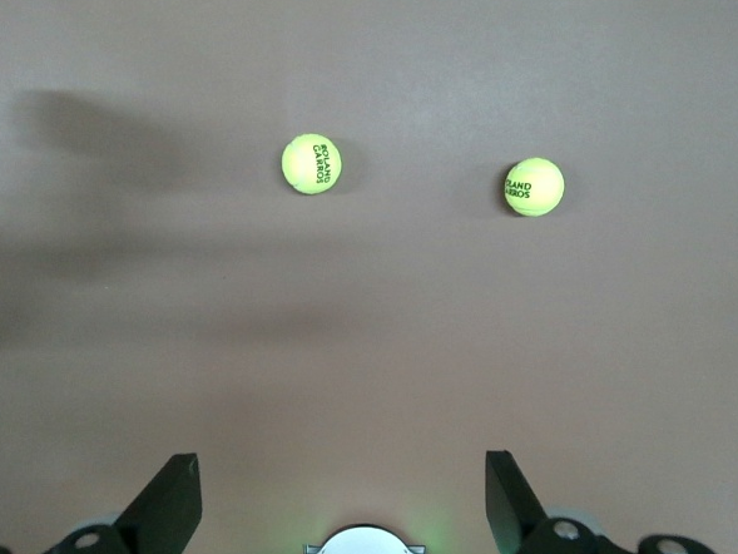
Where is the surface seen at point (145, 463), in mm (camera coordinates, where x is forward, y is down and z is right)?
(710, 274, -329)

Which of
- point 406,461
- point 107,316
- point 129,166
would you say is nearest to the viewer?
point 129,166

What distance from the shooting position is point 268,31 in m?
0.569

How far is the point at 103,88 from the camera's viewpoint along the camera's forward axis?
58.7cm

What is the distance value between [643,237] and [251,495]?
0.659 m

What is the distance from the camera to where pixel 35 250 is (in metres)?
0.635

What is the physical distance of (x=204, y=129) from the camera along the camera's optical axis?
59.7 centimetres

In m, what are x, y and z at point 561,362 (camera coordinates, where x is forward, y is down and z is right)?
(0.661, 0.118, 0.266)

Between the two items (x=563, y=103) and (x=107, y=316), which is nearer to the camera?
(x=563, y=103)

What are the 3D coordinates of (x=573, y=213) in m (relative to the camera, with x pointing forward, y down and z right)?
(0.613, -0.080, 0.260)

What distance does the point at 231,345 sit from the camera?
0.663 metres

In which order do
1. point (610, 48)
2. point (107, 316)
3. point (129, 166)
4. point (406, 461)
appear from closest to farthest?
point (610, 48), point (129, 166), point (107, 316), point (406, 461)

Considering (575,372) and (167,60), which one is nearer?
(167,60)

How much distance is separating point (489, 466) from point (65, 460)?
775 mm

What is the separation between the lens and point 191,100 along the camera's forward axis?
1.933 feet

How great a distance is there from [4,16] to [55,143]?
5.70 inches

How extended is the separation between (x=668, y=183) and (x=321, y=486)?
0.630 meters

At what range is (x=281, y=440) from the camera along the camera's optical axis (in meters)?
0.697

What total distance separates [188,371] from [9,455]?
0.310 meters

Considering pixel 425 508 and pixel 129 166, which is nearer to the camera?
pixel 129 166

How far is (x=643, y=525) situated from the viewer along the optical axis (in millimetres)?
721

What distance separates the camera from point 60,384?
0.681m

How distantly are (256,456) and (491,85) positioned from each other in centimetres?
59.5
